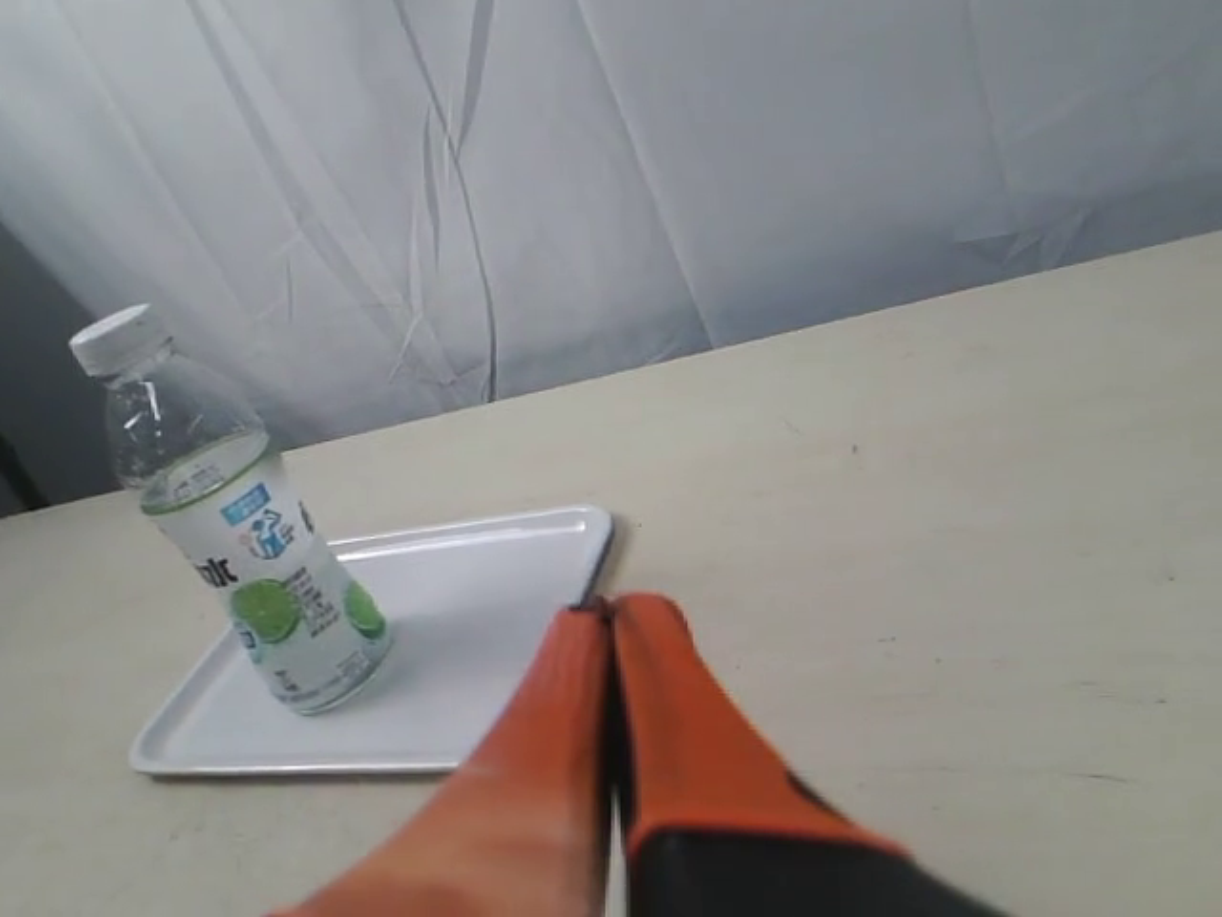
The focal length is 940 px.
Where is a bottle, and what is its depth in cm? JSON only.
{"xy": [239, 549], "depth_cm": 46.7}
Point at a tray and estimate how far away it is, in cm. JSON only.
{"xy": [476, 623], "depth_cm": 53.4}
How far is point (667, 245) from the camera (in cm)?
74.5
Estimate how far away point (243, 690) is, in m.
0.566
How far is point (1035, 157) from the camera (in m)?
0.640
